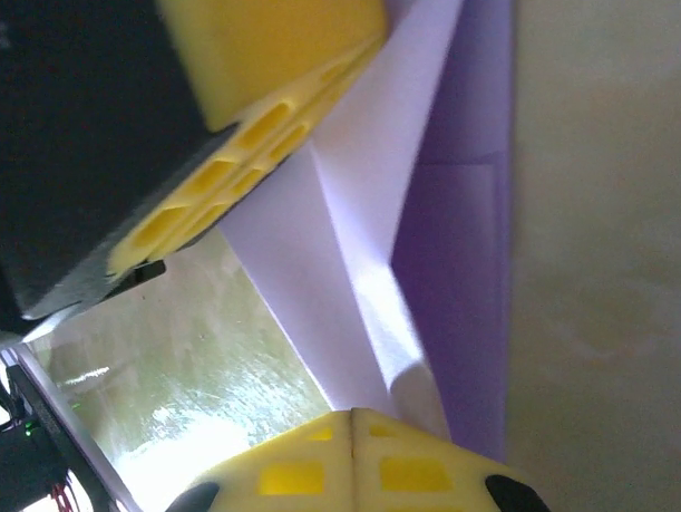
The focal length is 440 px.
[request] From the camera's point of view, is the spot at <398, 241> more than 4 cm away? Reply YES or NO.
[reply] YES.
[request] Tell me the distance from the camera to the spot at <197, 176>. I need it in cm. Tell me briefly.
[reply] About 6.2 cm.
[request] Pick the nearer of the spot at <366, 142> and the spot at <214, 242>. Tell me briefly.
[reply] Closer: the spot at <366, 142>
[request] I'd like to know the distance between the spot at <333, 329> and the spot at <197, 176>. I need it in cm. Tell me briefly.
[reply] 5.7 cm
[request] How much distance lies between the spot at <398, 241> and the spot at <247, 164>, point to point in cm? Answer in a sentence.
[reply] It comes to 3.3 cm.
